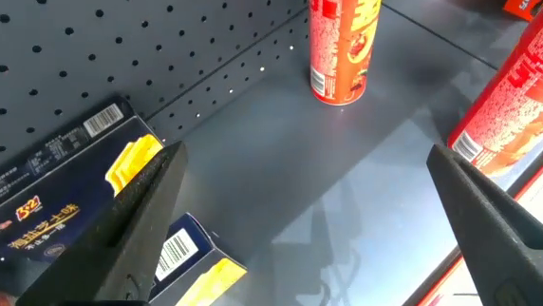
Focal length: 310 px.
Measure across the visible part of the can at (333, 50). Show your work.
Physical size ≈ 6.0 cm
Edges: (310, 50), (371, 50)
Apparent size = 371 − 310 = 61 px
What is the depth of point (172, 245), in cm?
20.0
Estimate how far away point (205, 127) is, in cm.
36.7
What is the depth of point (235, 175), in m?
0.337
